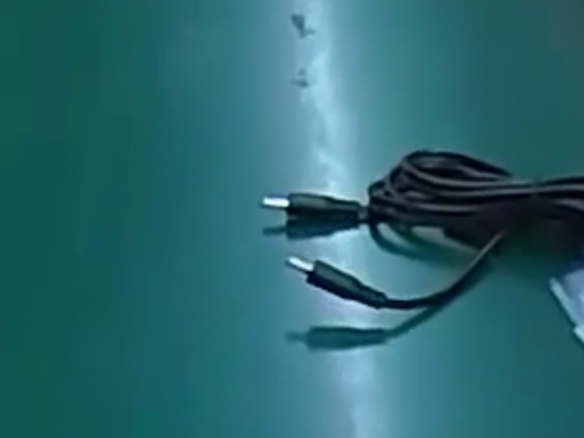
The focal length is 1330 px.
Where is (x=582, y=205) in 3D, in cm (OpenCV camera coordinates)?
(10.0, -0.5, 45.3)

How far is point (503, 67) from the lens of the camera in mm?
1008

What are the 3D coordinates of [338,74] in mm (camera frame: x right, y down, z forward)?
(36, -111, 1022)

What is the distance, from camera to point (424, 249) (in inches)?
19.14

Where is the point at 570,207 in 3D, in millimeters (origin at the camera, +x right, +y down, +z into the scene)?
(96, -4, 455)

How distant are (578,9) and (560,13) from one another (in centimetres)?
1.4

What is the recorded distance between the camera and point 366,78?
40.31 inches

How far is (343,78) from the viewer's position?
1028mm

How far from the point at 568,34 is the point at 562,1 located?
0.032 metres

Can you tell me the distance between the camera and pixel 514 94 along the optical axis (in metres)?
1.026

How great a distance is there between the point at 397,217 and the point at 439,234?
1.6 centimetres

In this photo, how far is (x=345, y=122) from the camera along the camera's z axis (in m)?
1.054

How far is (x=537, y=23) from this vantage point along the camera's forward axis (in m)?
0.978

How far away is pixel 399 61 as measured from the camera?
3.308 feet

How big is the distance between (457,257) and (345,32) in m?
0.539

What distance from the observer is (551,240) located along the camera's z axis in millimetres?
470

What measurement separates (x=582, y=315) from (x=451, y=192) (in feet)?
0.214
